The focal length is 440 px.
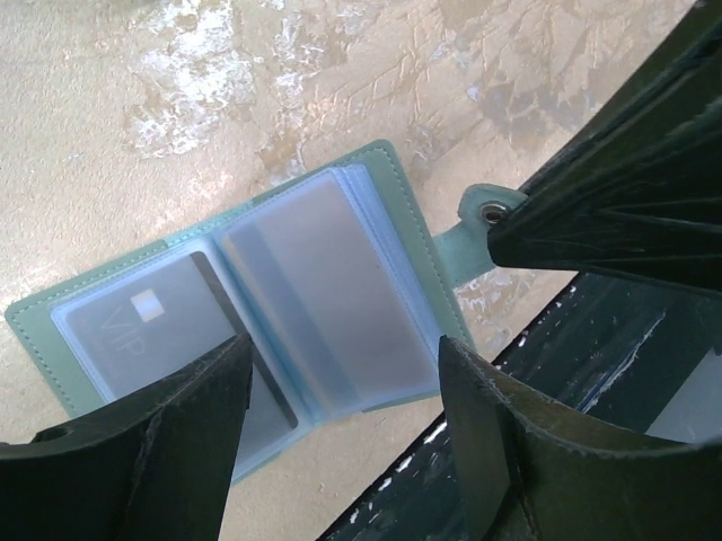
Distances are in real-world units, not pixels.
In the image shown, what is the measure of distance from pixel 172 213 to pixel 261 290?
50 millimetres

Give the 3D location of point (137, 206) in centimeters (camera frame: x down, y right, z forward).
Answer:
(-2.6, -9.0, 17.0)

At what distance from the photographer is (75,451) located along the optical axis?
0.059m

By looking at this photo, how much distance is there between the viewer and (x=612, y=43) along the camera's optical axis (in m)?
0.267

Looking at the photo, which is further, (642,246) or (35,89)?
(35,89)

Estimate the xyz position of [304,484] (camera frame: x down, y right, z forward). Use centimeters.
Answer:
(9.6, -2.9, 20.0)

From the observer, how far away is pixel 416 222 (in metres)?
0.150

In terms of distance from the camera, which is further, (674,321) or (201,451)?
(674,321)

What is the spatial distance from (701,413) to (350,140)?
0.302 meters

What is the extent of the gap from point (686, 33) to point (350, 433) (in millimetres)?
187

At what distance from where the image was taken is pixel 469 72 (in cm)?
22.7

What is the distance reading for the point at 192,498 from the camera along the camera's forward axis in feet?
0.316

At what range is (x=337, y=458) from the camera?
8.11 inches

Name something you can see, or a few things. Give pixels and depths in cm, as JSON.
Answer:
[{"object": "grey-blue card holder", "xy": [283, 306], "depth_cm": 16.6}, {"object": "pale card marked VIP", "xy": [137, 339], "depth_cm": 16.3}]

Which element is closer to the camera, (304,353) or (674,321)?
(304,353)

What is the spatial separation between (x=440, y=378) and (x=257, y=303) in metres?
0.074

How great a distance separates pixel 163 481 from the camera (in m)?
0.082

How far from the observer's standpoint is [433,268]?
0.152 metres
